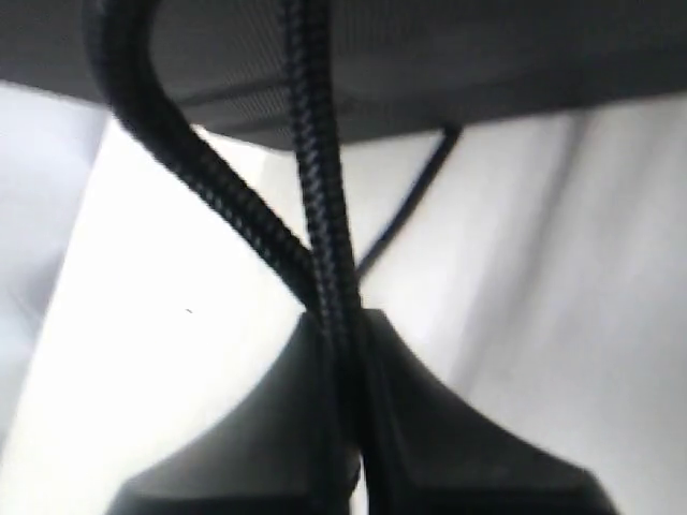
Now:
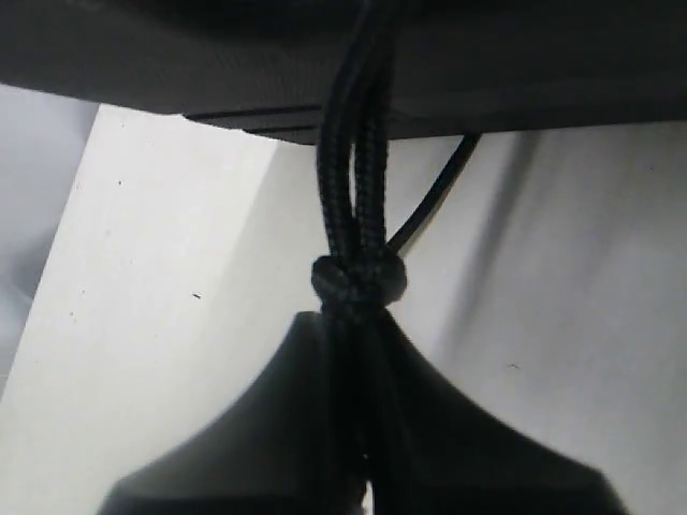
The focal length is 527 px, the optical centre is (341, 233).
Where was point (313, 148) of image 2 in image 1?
[293, 154]
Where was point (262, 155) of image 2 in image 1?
[248, 166]
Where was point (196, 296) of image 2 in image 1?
[190, 312]
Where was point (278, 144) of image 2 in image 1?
[263, 154]
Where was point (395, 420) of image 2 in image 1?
on the gripper
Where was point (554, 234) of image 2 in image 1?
[541, 234]
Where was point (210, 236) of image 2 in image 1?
[201, 251]
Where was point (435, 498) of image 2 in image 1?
on the gripper
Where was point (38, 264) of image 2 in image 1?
[49, 285]
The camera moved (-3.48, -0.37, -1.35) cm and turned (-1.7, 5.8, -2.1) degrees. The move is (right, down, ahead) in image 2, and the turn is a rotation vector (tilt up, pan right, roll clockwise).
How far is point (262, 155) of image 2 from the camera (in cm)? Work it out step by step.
In image 1: (248, 166)
Lens distortion: small
Corrected for the turn = (248, 166) rotated by (1.7, -5.8, 2.1) degrees = (194, 144)
Shift in x = 194 − 262 = -68 px
Pixels from centre = 194 − 341 = -147 px
Depth = (focal length × move right − pixels from centre × move ahead) / shift = (527 × (-3.48) − (-147) × (-1.35)) / (-68) = (-1833.96 − 198.45) / (-68) = -2032.41 / (-68) = 29.9 cm
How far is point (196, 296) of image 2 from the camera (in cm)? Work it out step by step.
In image 1: (190, 312)
Lens distortion: small
Corrected for the turn = (190, 312) rotated by (1.7, -5.8, 2.1) degrees = (128, 292)
Shift in x = 128 − 196 = -68 px
Pixels from centre = 128 − 341 = -213 px
Depth = (focal length × move right − pixels from centre × move ahead) / shift = (527 × (-3.48) − (-213) × (-1.35)) / (-68) = (-1833.96 − 287.55) / (-68) = -2121.51 / (-68) = 31.2 cm
